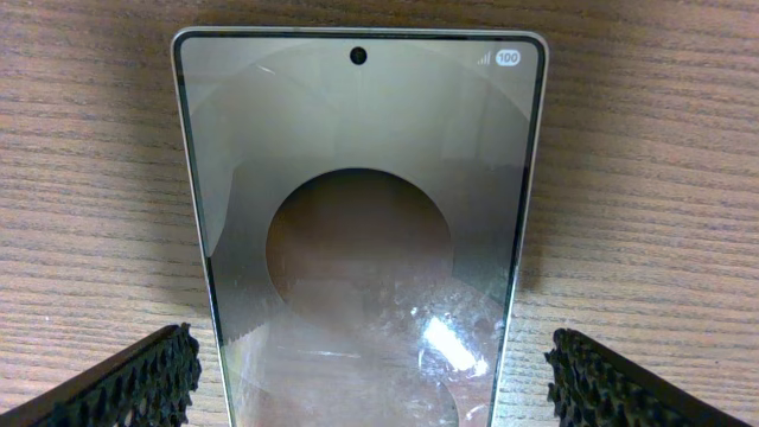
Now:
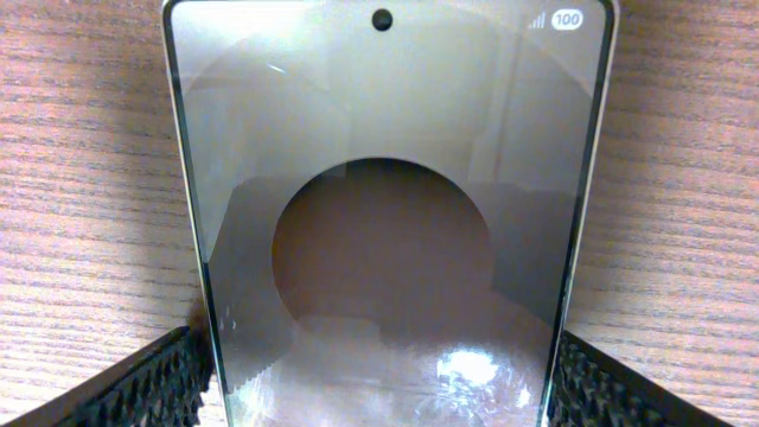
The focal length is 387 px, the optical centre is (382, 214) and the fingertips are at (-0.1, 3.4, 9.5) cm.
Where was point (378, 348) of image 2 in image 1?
[358, 328]
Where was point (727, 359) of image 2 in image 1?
[651, 333]
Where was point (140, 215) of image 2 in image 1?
[149, 215]
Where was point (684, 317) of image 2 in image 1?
[616, 298]
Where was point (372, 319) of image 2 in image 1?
[353, 302]
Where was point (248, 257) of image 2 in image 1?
[245, 251]
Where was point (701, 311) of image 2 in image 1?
[629, 293]
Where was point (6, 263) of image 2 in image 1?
[26, 259]
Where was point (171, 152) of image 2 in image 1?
[177, 161]
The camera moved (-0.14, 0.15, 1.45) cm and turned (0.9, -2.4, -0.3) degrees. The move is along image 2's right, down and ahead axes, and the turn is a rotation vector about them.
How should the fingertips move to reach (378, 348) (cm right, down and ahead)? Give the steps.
In image 1: (358, 328)
Lens distortion: small
With the camera's turn undone = (358, 328) rotated by (-0.9, 2.4, 0.3) degrees = (374, 334)
Parallax in y = 334 - 348 = -14 px
Pixels from centre = 334 - 214 = 120 px
Depth = (focal length * move down - pixels from centre * move ahead) / parallax = (387 * 0.15 - 120 * 1.45) / (-14) = (58.05 - 174) / (-14) = -115.95 / (-14) = 8.3 cm
Right of the camera = (x - centre x) * depth / focal length = (378 - 382) * 8.3 / 387 = -0.1 cm
Down from the camera = (y - centre y) * depth / focal length = (348 - 214) * 8.3 / 387 = 2.9 cm
Offset = (right, down, depth) - fingertips = (-0.1, 2.9, 8.3) - (-0.1, 3.4, 9.5) = (0.0, -0.5, -1.2) cm
Between the fingers? yes
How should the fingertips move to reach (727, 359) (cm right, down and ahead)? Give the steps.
In image 1: (651, 333)
Lens distortion: small
With the camera's turn undone = (651, 333) rotated by (-0.9, 2.4, 0.3) degrees = (677, 345)
Parallax in x = 677 - 727 = -50 px
Pixels from centre = 677 - 382 = 295 px
Depth = (focal length * move right - pixels from centre * move ahead) / parallax = (387 * (-0.14) - 295 * 1.45) / (-50) = (-54.18 - 427.75) / (-50) = -481.93 / (-50) = 9.6 cm
Right of the camera = (x - centre x) * depth / focal length = (727 - 382) * 9.6 / 387 = 8.6 cm
Down from the camera = (y - centre y) * depth / focal length = (359 - 214) * 9.6 / 387 = 3.6 cm
Offset = (right, down, depth) - fingertips = (8.6, 3.6, 9.6) - (-0.1, 3.4, 9.5) = (8.7, 0.2, 0.1) cm
Between the fingers? no
